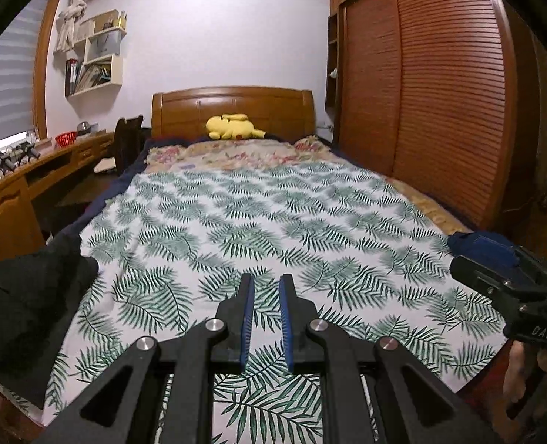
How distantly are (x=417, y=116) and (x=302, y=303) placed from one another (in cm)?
121.9

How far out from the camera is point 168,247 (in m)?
0.527

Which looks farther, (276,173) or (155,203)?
(276,173)

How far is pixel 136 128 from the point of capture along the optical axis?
128.6 cm

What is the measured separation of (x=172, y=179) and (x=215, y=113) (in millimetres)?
1024

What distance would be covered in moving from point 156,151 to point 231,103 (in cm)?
76.4

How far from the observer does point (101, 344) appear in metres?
0.249

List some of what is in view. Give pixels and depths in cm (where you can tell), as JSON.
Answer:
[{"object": "wooden headboard", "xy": [232, 106], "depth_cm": 176.1}, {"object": "yellow plush toy", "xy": [234, 126], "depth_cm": 165.6}, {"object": "black garment", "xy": [29, 295]}, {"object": "bed", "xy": [344, 206], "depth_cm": 77.9}]

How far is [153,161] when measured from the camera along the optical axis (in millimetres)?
1333

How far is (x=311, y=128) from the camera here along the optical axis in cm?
199.0

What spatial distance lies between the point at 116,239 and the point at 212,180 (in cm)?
55.7

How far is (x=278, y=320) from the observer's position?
36.7 centimetres

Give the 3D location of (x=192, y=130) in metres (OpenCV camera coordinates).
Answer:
(-0.684, -0.779, 1.728)

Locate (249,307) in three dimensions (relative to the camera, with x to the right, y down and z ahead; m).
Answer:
(-0.011, 0.038, 0.095)

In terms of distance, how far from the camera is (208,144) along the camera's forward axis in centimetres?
156.4

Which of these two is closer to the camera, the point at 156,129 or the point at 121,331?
the point at 121,331

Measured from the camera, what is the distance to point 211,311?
375mm

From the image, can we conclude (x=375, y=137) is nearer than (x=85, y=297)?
No
